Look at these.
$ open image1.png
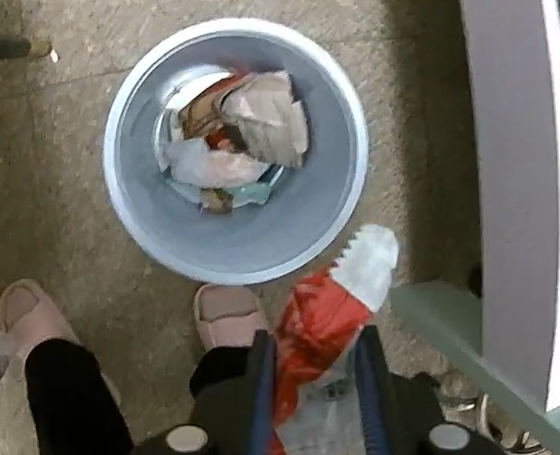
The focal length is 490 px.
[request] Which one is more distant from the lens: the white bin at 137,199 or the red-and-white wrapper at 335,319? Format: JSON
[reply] {"estimate": "white bin"}
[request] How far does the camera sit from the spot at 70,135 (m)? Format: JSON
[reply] {"estimate_m": 0.650}
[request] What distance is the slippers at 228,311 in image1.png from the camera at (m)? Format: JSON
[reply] {"estimate_m": 0.710}
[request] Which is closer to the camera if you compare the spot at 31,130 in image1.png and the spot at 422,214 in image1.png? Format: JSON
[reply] {"estimate": "spot at 31,130 in image1.png"}
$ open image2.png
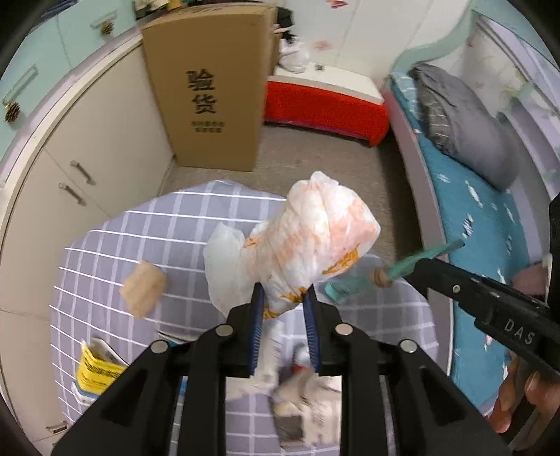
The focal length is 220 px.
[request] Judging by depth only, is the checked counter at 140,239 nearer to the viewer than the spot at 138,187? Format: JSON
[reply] {"estimate": true}
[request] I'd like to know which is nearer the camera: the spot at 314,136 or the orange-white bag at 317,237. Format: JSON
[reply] {"estimate": "orange-white bag at 317,237"}
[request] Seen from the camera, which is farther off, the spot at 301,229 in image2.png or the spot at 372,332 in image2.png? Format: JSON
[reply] {"estimate": "spot at 372,332 in image2.png"}
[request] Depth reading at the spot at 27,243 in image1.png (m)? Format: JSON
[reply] {"estimate_m": 0.670}
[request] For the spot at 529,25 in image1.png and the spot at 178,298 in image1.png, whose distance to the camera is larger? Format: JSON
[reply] {"estimate": "spot at 178,298 in image1.png"}
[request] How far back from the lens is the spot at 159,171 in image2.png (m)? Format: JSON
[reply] {"estimate_m": 0.908}
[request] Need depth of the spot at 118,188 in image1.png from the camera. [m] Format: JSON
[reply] {"estimate_m": 0.426}
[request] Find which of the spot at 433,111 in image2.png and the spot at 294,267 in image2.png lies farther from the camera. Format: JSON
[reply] {"estimate": "spot at 433,111 in image2.png"}
